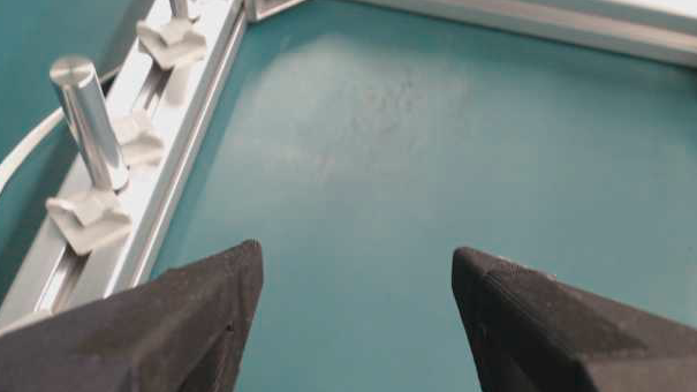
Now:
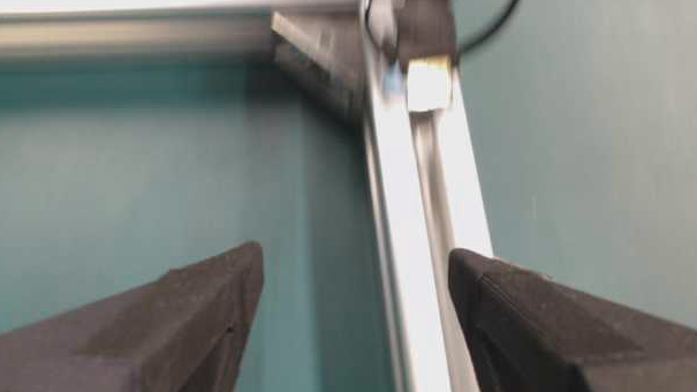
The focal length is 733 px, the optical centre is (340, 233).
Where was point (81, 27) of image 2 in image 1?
[589, 10]
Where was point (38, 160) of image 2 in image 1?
[537, 100]
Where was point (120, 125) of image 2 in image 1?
[598, 90]
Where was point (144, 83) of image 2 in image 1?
[616, 65]
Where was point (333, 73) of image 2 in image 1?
out of view
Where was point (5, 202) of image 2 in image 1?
[512, 122]
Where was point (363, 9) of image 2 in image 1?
out of view
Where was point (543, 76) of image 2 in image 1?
out of view
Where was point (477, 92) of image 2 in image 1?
out of view
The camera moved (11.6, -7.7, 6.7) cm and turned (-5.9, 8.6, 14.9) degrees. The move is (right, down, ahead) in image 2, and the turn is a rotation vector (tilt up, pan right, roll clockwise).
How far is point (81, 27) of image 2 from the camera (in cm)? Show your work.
In image 1: (589, 10)
Lens distortion: small
Without the rotation = (589, 10) rotated by (5.9, -8.6, -14.9) degrees = (405, -110)
Disparity in x = 405 − 81 = 324 px
Pixels from centre = 405 − 340 = 65 px
Depth = (focal length × move right − pixels from centre × move ahead) ÷ disparity = (733 × 11.6 − 65 × 6.7) ÷ 324 = (8502.8 − 435.5) ÷ 324 = 8067.3 ÷ 324 = 24.9 cm
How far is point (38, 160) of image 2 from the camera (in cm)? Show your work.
In image 1: (537, 100)
Lens distortion: small
Without the rotation = (537, 100) rotated by (5.9, -8.6, -14.9) degrees = (377, -7)
Disparity in x = 377 − 38 = 339 px
Pixels from centre = 377 − 340 = 37 px
Depth = (focal length × move right − pixels from centre × move ahead) ÷ disparity = (733 × 11.6 − 37 × 6.7) ÷ 339 = (8502.8 − 247.9) ÷ 339 = 8254.9 ÷ 339 = 24.4 cm
